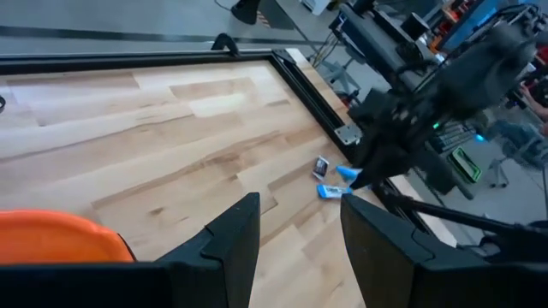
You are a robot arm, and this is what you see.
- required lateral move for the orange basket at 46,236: Left
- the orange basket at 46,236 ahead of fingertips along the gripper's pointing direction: 9 cm
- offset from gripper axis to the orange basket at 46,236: Left: 19 cm / down: 8 cm
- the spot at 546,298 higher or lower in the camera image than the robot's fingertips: Lower
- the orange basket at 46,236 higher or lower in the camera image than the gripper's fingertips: Lower
